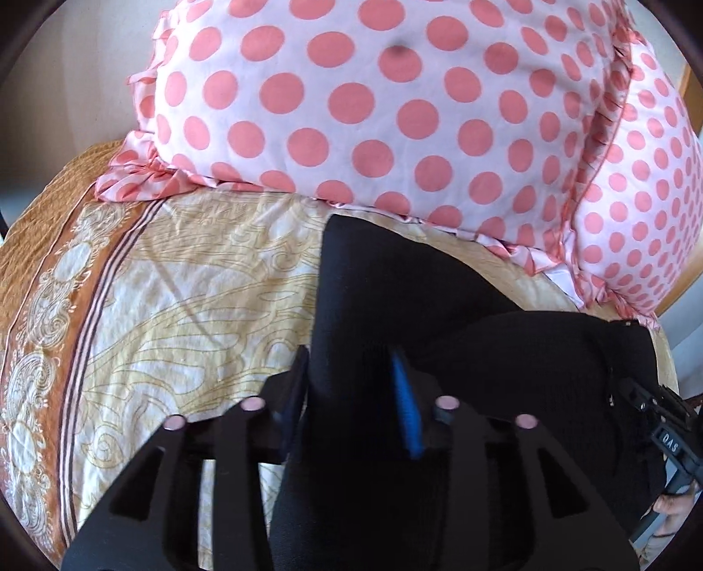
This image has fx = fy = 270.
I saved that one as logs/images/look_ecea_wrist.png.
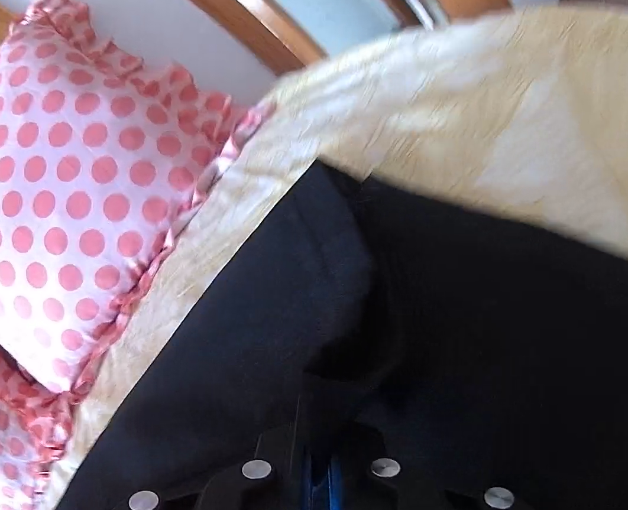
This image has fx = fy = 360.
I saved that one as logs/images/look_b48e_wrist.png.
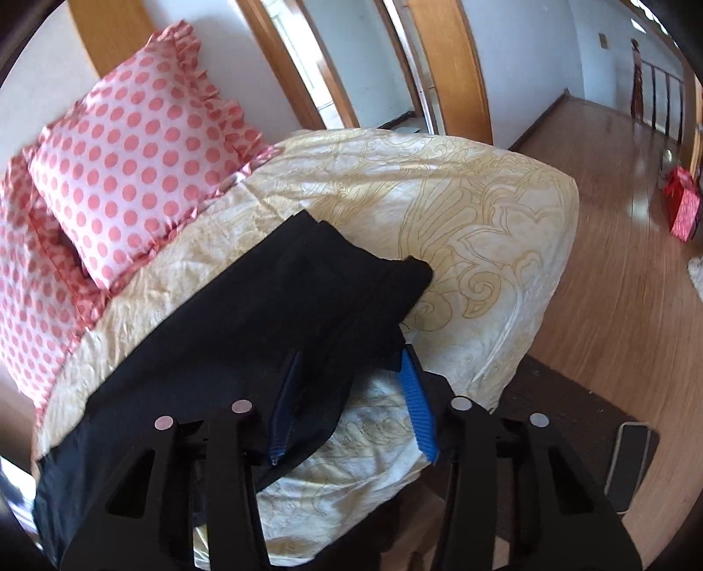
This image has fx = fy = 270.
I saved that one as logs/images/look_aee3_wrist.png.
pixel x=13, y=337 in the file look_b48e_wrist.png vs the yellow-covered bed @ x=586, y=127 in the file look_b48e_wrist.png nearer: The yellow-covered bed @ x=586, y=127 in the file look_b48e_wrist.png
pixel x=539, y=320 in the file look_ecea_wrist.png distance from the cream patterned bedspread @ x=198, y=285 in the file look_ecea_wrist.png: 21.0 cm
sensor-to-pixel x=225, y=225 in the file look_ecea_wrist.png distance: 16.7 cm
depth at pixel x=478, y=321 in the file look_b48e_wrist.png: 10.8 cm
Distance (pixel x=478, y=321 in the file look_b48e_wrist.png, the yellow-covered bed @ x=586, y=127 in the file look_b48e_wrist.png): 9.6 cm
